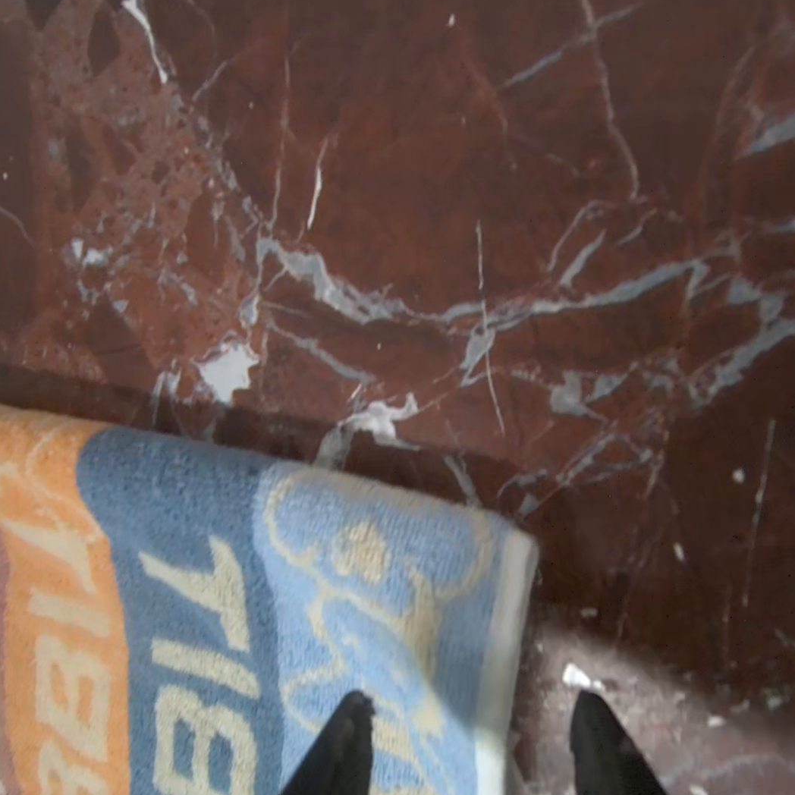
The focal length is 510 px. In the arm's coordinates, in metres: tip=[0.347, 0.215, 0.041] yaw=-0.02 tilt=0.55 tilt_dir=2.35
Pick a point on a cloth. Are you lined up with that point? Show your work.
Cloth: at (158, 592)
Spot straight below the gripper: (484, 678)
Error right in the picture: about -0.105 m
Error up in the picture: about -0.002 m
Picture right, in the arm's axes = (cos(yaw), sin(yaw)) = (cos(-0.02), sin(-0.02)) = (1.000, -0.020)
Picture up, in the arm's axes = (-sin(yaw), cos(yaw)) = (0.020, 1.000)
Move = error right * picture right + error up * picture up = -0.105 * (1.000, -0.020) + (-0.002) * (0.020, 1.000) = (-0.105, 0.000) m
Goal = tip + move = (0.347, 0.215) + (-0.105, 0.000) = (0.242, 0.215) m
Length of the move = sqrt((-0.105)^2 + 0.000^2) = 0.105 m
Lined up (within 0.02 m)? 0.105 >= 0.02, so no
